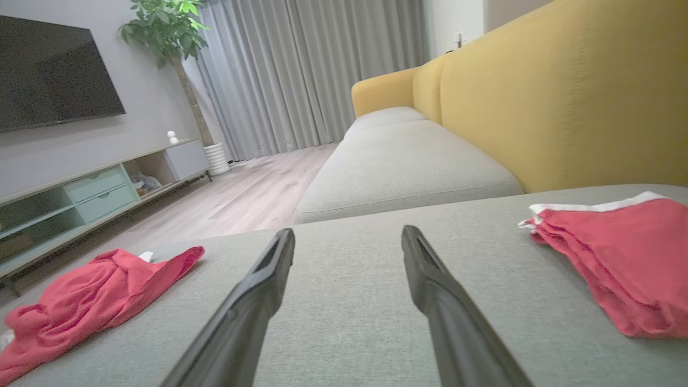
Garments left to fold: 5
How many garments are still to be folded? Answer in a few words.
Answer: 5 garments
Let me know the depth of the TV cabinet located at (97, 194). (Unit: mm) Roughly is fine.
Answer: Approx. 1832 millimetres
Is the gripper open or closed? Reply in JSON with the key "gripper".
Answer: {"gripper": "open"}
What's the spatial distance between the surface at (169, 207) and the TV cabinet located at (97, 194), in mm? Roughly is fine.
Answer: Approx. 572 millimetres
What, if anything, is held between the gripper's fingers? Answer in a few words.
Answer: Nothing.
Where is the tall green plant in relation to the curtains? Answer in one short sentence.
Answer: The plant is next to the curtains, on their left.
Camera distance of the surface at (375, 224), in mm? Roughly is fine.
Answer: Approx. 411 millimetres
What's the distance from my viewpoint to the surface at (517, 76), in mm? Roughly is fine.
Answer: Approx. 591 millimetres
